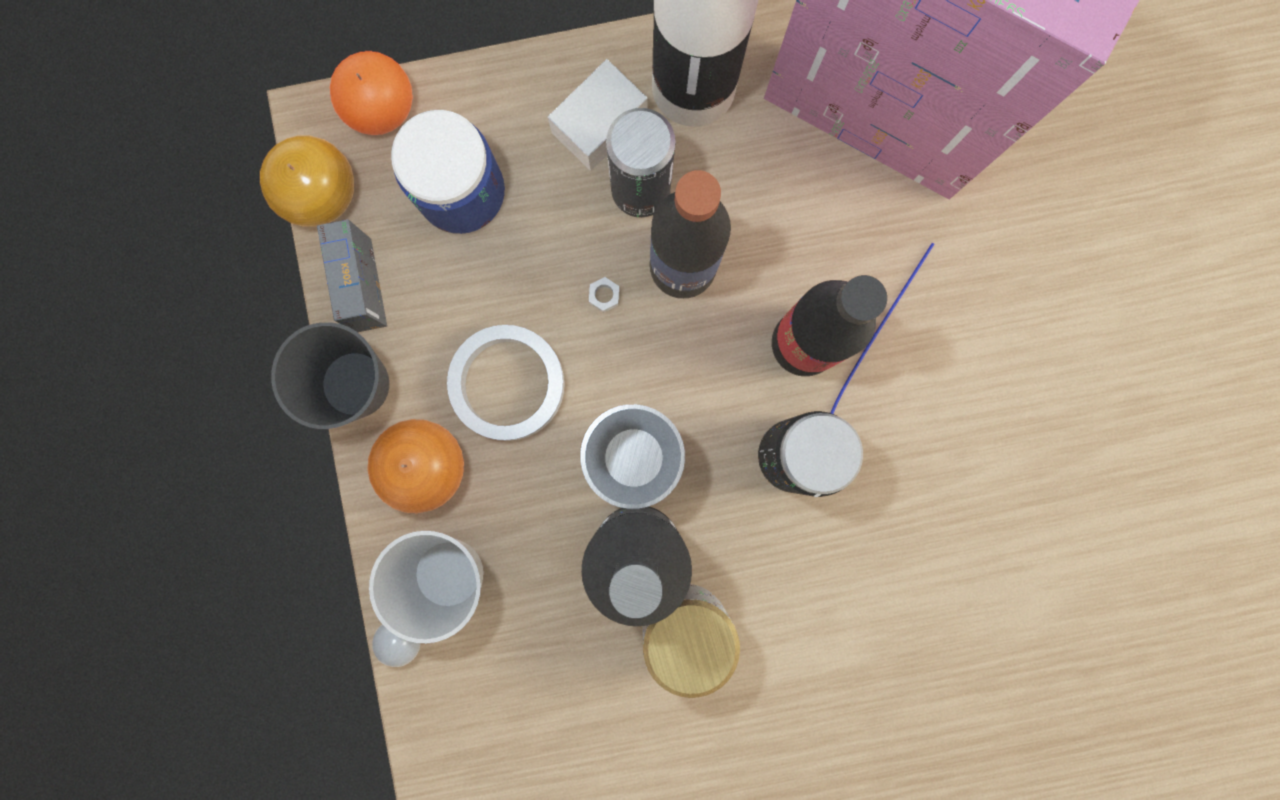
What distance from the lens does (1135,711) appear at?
84.6cm

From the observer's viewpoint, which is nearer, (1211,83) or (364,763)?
(1211,83)

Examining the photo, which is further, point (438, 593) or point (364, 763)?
point (364, 763)

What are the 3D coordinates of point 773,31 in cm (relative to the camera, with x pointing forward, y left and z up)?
(88.8, -12.1, 33.4)

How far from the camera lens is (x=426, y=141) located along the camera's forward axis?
30.50 inches

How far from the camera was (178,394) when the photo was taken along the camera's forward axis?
61.41 inches

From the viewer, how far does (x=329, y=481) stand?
1.55 m

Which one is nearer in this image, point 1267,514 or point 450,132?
point 450,132

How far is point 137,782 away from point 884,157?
1.44 m

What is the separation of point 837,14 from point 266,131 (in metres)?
1.18

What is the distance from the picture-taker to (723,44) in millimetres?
716

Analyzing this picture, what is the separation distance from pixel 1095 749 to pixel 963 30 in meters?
0.61

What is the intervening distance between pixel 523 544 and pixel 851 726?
32.4 cm

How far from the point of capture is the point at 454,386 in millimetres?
842

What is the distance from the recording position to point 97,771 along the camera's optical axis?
1.52 meters

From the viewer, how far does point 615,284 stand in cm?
85.8

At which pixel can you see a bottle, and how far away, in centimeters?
(636, 561), 58.2 centimeters

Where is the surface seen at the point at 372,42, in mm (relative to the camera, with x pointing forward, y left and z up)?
(1600, 437, 584)
